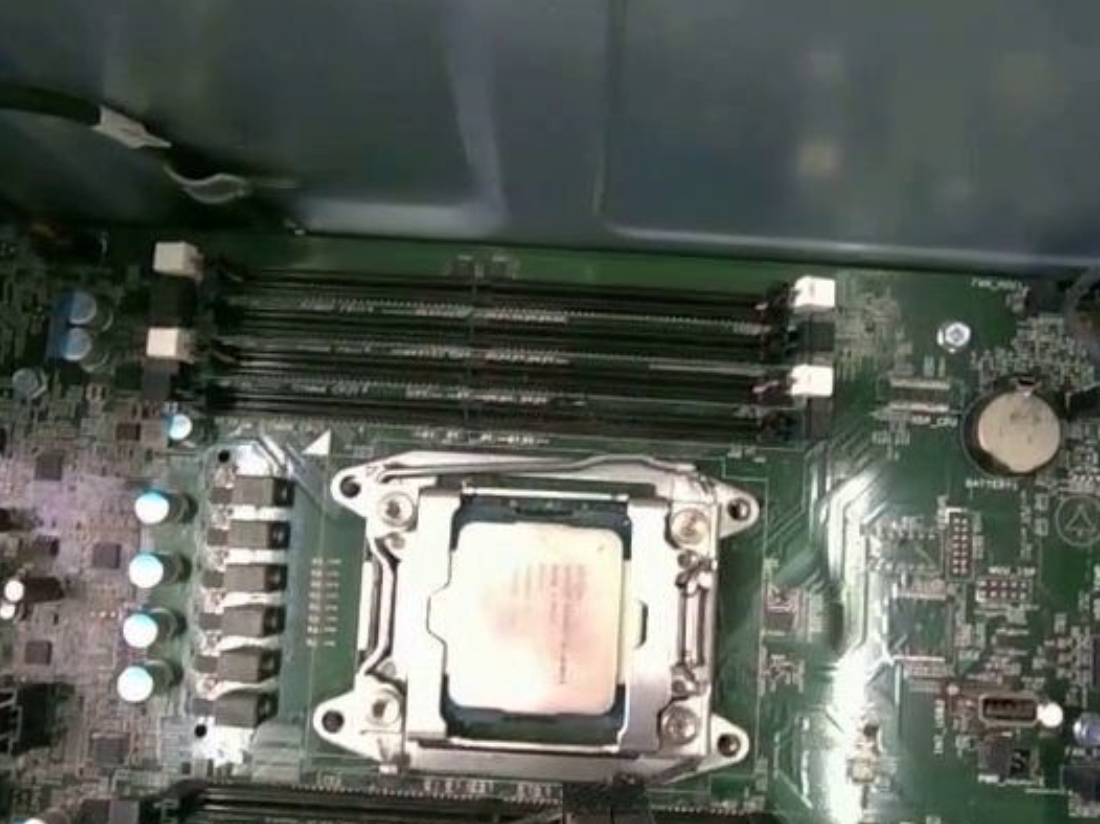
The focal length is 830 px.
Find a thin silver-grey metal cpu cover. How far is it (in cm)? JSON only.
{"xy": [693, 611], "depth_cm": 19.4}
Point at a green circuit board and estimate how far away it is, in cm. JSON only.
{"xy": [898, 569], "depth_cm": 20.1}
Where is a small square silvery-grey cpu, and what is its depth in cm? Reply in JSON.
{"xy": [546, 615], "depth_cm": 19.1}
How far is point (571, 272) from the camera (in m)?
0.205
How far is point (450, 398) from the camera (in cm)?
20.2
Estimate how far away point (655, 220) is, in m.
0.194
